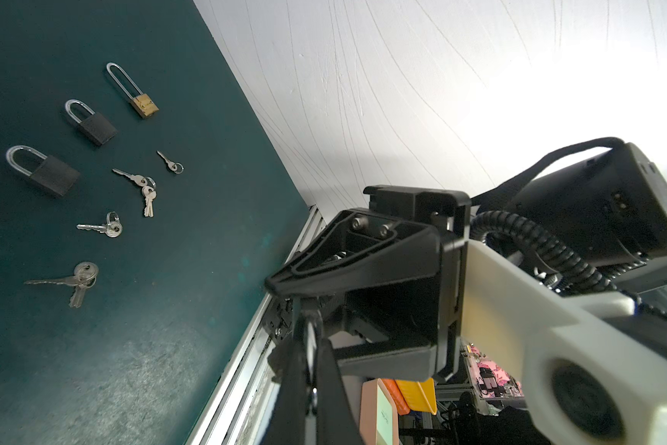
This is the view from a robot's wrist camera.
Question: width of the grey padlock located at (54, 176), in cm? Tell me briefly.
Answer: The grey padlock located at (54, 176) measures 2.7 cm across.

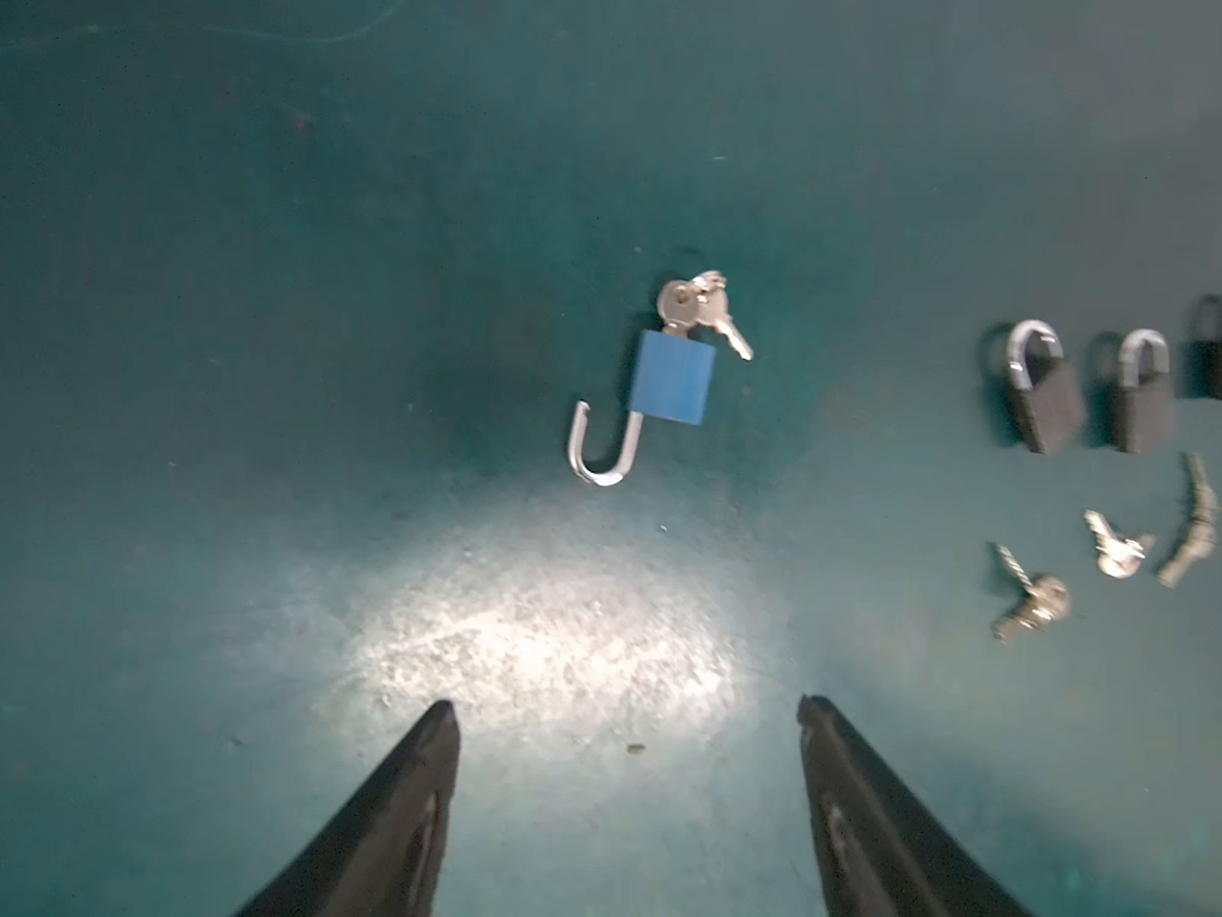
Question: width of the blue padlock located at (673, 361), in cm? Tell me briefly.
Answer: The blue padlock located at (673, 361) measures 2.4 cm across.

